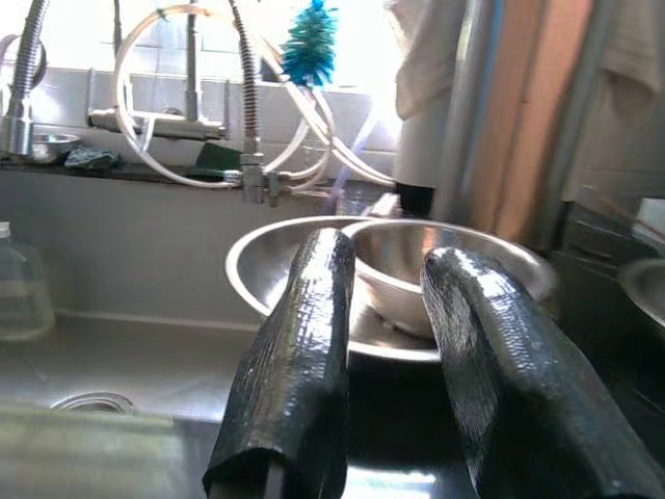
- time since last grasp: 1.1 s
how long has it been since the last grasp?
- it's been 1.1 s since the last grasp.
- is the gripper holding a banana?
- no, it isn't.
- Please tell me the depth of the point at x=403, y=235 as seen from the camera.
- 0.294 metres
- Need to know the nearer one: the small bowl at x=393, y=250 or the point at x=96, y=35.
- The small bowl at x=393, y=250
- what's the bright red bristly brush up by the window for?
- the bristly brush by the window is blue, not red, and it looks like one for cleaning.
- Of the two, the point at x=126, y=397 and the point at x=437, y=21, which is closest to the camera?
- The point at x=437, y=21
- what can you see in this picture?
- there are metal bowls, a sink with a drain, a clear bottle, a bristly brush, hoses and taps, some hanging cloth and two black gripper fingers.
